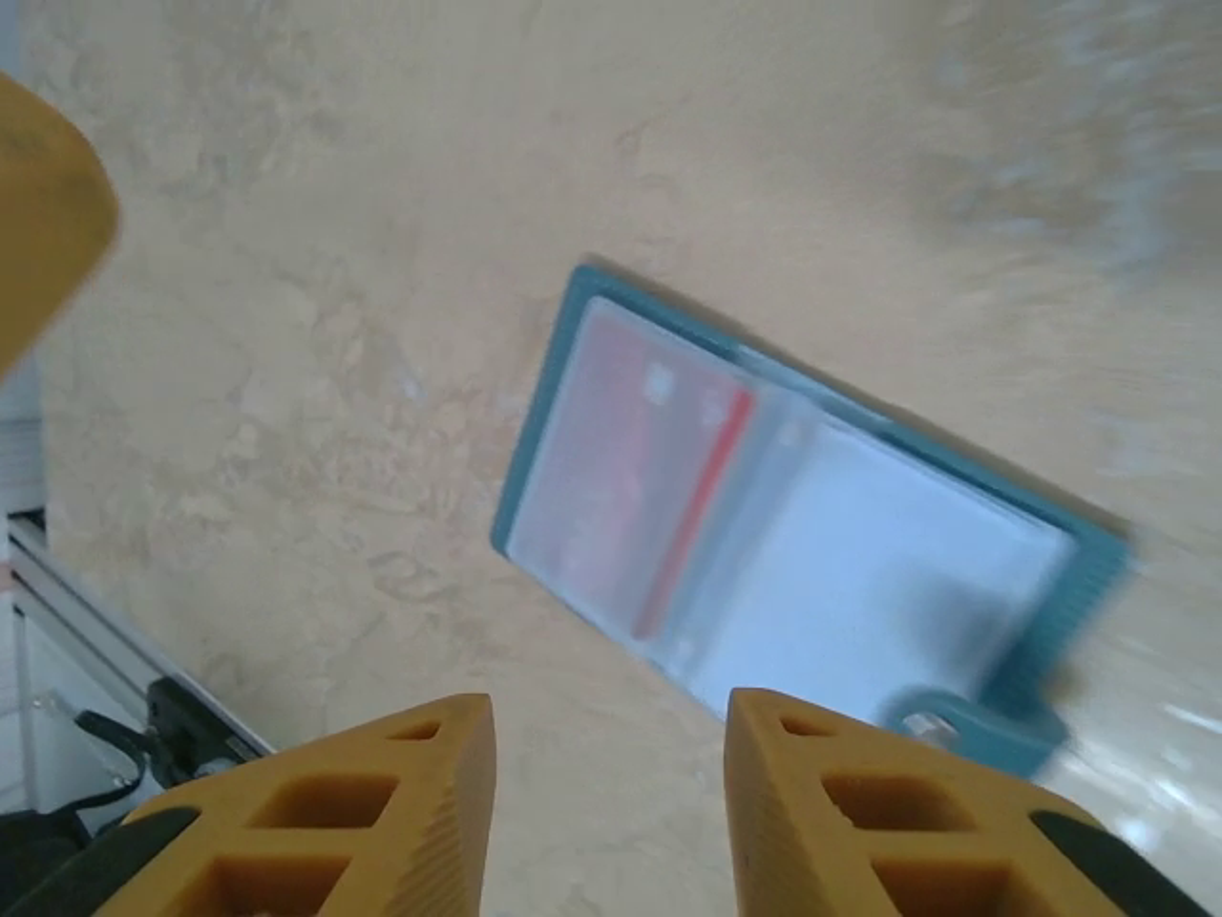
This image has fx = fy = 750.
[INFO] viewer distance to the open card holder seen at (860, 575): 0.190 metres
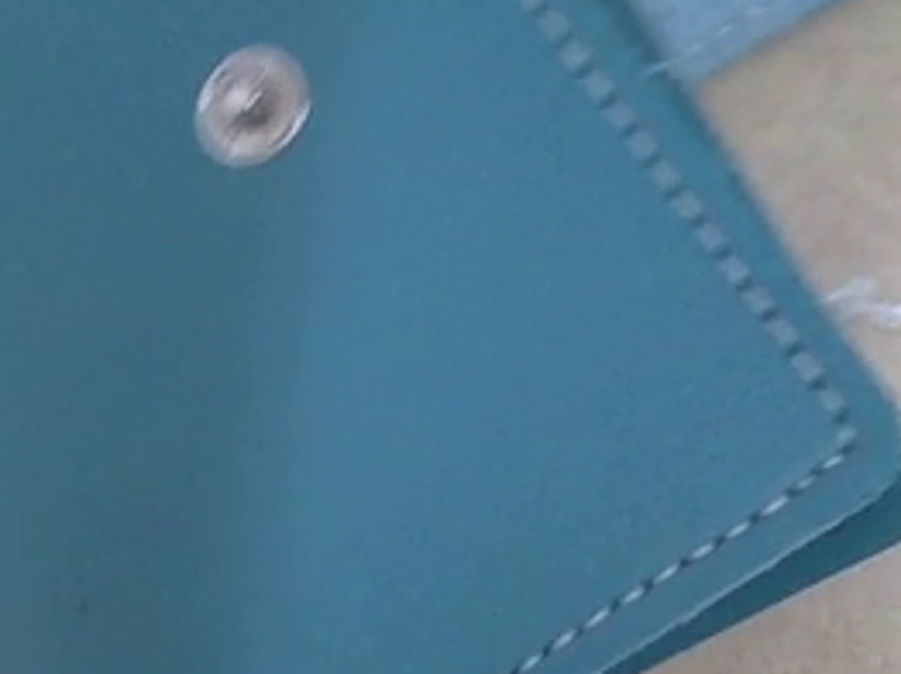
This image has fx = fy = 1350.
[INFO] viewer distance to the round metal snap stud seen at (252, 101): 0.106 metres
